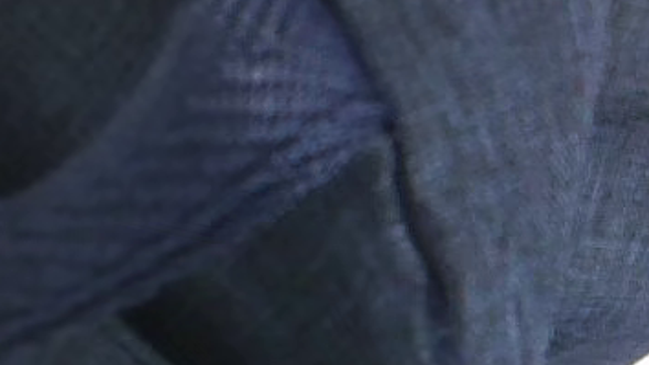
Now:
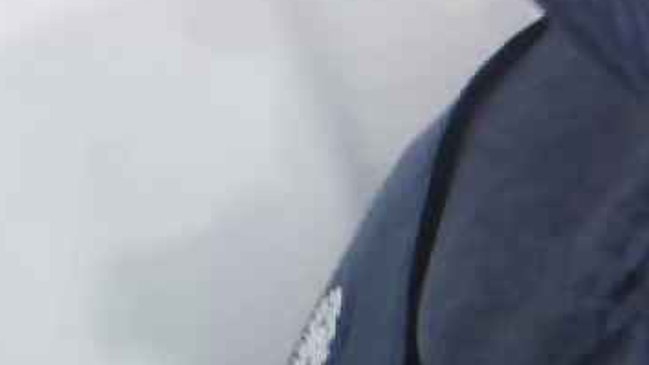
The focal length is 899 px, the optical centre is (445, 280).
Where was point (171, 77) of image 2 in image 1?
out of view
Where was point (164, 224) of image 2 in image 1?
out of view
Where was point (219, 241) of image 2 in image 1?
out of view
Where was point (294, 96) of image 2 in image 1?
out of view
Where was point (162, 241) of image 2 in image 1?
out of view
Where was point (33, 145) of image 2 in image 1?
out of view
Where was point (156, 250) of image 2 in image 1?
out of view
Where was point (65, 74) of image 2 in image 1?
out of view
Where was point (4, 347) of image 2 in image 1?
out of view
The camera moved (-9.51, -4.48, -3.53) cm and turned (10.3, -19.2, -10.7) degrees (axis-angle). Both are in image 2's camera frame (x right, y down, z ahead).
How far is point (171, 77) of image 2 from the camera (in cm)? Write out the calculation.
In image 1: out of view, so can't triangulate
Estimated depth ≈ 28.0 cm
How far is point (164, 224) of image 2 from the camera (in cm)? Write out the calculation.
In image 1: out of view, so can't triangulate
Estimated depth ≈ 25.4 cm
